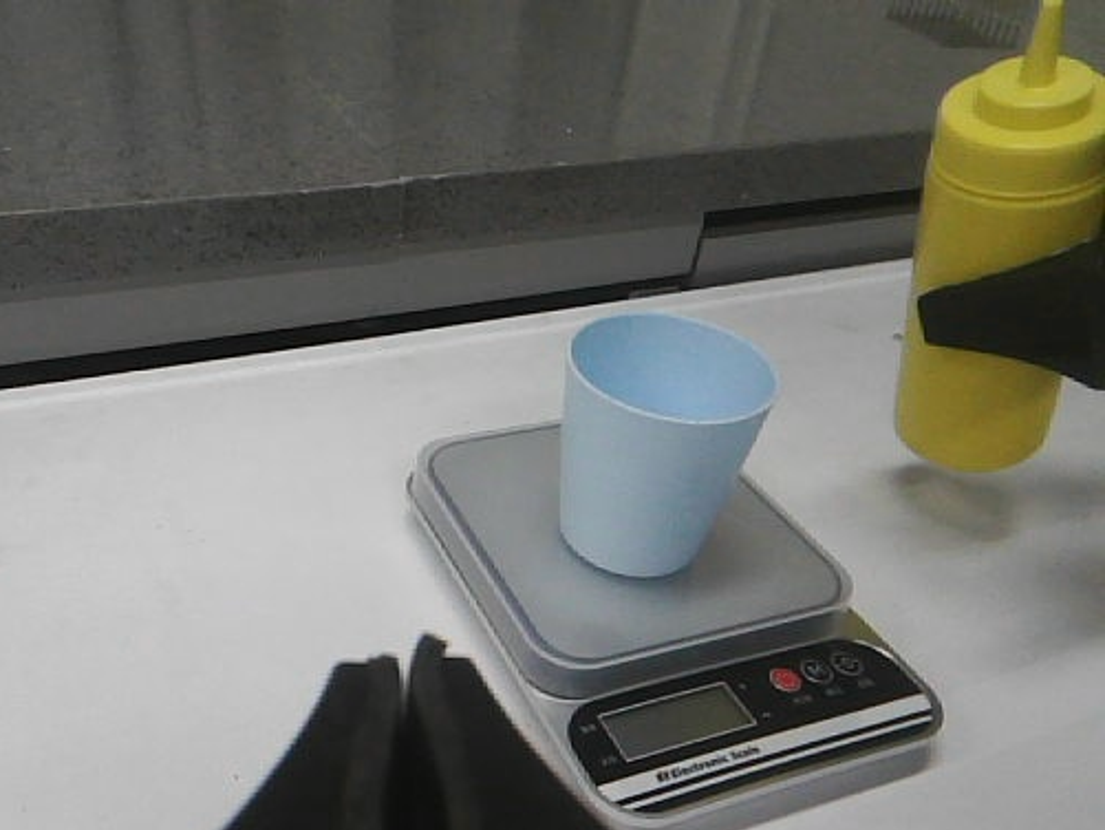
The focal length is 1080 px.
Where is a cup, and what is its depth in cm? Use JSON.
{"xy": [671, 396], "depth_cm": 42.9}
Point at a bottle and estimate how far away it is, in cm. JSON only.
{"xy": [1013, 182], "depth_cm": 38.9}
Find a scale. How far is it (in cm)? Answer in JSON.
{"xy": [720, 685], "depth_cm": 40.1}
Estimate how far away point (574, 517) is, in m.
0.421
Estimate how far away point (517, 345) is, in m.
0.640
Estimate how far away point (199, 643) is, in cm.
43.0
